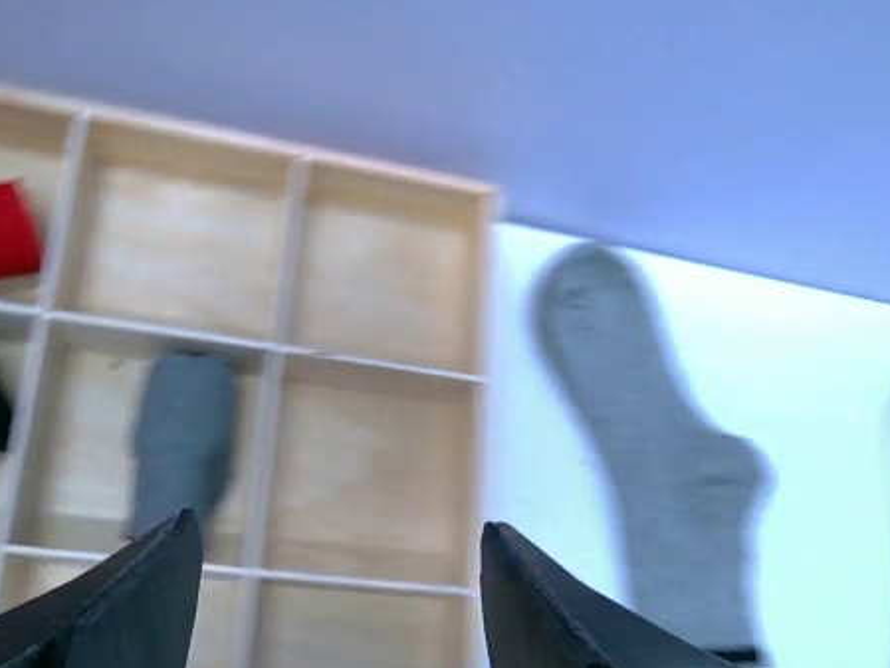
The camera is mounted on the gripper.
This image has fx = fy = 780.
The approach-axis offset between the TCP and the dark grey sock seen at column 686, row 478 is 19.7 cm.
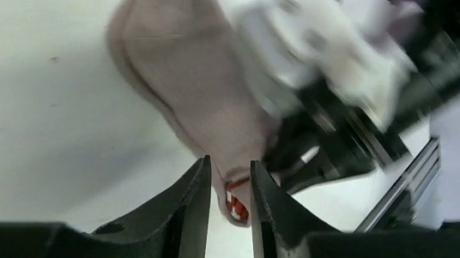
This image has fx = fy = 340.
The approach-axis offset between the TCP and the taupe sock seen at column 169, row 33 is 10.0 cm.
